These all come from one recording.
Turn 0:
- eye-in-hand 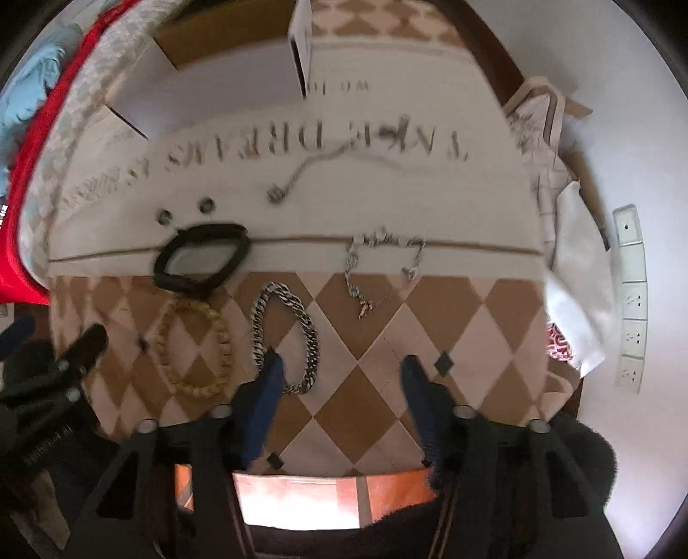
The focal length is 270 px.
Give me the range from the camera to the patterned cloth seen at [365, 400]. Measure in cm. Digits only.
17.4
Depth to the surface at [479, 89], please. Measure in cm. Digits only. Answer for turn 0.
18.2
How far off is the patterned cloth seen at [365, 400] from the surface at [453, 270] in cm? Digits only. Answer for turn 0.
10.9
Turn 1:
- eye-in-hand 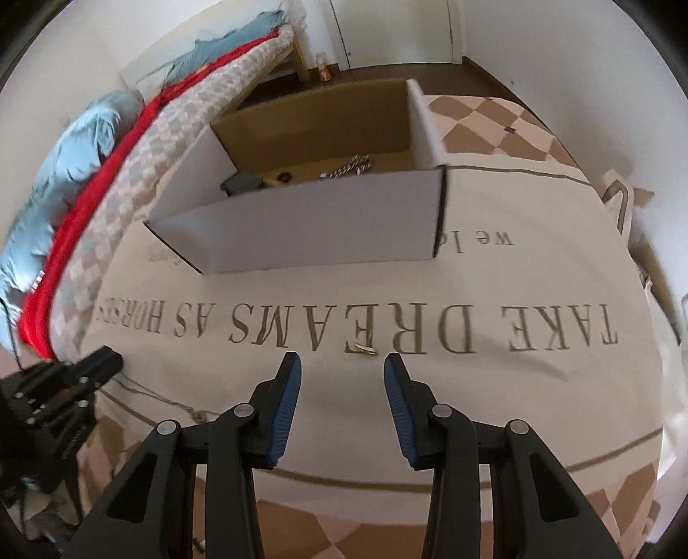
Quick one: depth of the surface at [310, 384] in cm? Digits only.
14.0
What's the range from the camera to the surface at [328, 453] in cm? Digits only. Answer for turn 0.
17.3
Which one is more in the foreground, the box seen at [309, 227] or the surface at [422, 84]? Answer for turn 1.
box seen at [309, 227]
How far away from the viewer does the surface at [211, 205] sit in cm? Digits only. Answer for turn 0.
18.3
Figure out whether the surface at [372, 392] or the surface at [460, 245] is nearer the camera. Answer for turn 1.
surface at [372, 392]
